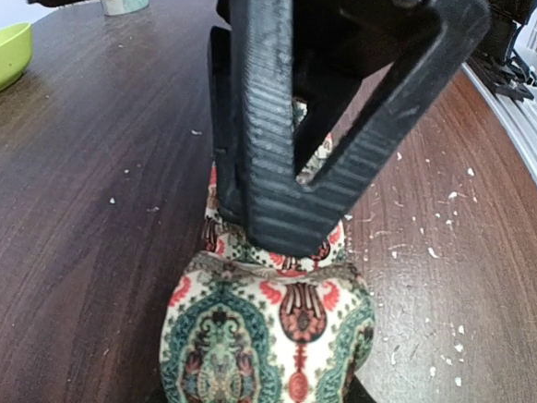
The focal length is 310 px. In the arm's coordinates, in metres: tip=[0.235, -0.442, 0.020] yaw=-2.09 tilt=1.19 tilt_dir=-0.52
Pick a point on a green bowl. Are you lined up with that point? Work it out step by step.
Green bowl: pixel (1, 47)
Where the gripper would land if it went straight down: (259, 352)
Gap right in the picture: about -0.247 m
Gap up in the picture: about 0.214 m
Picture right, in the arm's axes = (cos(yaw), sin(yaw)) = (cos(-2.09), sin(-2.09)) = (-0.496, -0.868)
Picture up, in the arm's axes = (-sin(yaw), cos(yaw)) = (0.868, -0.496)
Move = gap right * picture right + gap up * picture up = -0.247 * (-0.496, -0.868) + 0.214 * (0.868, -0.496) = (0.308, 0.108) m
Goal = tip + move = (0.235, -0.442) + (0.308, 0.108) = (0.543, -0.334) m
Length of the move = sqrt(0.308^2 + 0.108^2) = 0.326 m
Lined up (within 0.02 m)? 0.326 >= 0.02, so no
